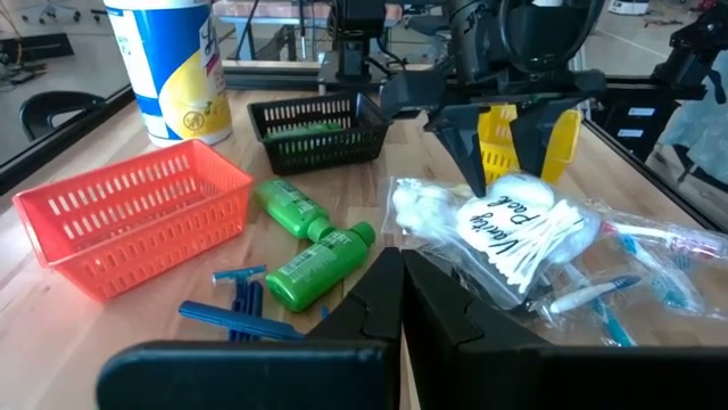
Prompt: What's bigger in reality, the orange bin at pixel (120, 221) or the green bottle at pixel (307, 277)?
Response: The orange bin

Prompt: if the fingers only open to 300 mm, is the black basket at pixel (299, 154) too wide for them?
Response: Nope

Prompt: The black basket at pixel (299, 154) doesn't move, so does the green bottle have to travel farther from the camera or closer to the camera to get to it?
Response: Farther

